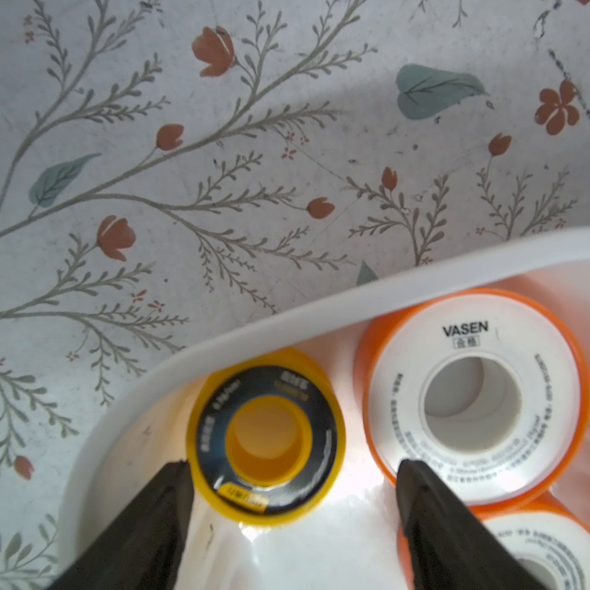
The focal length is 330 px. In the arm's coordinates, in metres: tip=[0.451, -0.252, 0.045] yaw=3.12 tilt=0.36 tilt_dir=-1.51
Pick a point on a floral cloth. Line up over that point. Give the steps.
Floral cloth: pixel (131, 175)
Spot straight below the gripper: (304, 462)
Offset right in the picture: about -0.064 m
Offset up in the picture: about 0.087 m
Picture right, in the arm's axes = (cos(yaw), sin(yaw)) = (cos(3.12), sin(3.12)) = (-1.000, 0.022)
Picture up, in the arm's axes = (-sin(yaw), cos(yaw)) = (-0.022, -1.000)
Move = offset right * picture right + offset up * picture up = -0.064 * (-1.000, 0.022) + 0.087 * (-0.022, -1.000) = (0.062, -0.088) m
Goal = tip + move = (0.451, -0.252) + (0.062, -0.088) = (0.513, -0.340) m
Length of the move = sqrt(0.062^2 + (-0.088)^2) = 0.108 m
Lined up before moving (within 0.02 m)? 0.108 >= 0.02, so no
